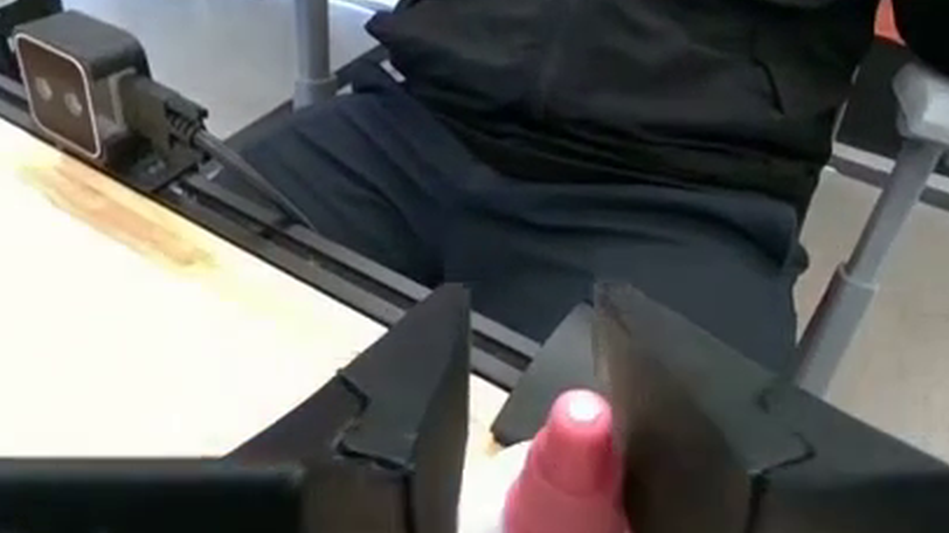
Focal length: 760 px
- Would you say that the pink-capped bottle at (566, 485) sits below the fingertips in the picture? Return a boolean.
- True.
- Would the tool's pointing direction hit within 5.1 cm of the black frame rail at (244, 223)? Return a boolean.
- false
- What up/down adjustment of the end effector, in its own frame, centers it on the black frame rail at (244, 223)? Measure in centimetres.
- In gripper coordinates, the vertical correction needed to align with the black frame rail at (244, 223) is 5.3 cm down.
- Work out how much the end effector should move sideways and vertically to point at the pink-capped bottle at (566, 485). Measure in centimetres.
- 0.1 cm right and 0.5 cm down in the gripper's own frame.
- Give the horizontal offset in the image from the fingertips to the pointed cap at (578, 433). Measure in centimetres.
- Best guess: 0.2 cm right.
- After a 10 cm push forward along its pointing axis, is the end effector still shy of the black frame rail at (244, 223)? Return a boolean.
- true
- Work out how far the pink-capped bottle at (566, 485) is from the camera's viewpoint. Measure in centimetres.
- That's 8.5 cm.
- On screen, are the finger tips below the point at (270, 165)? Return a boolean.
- True.
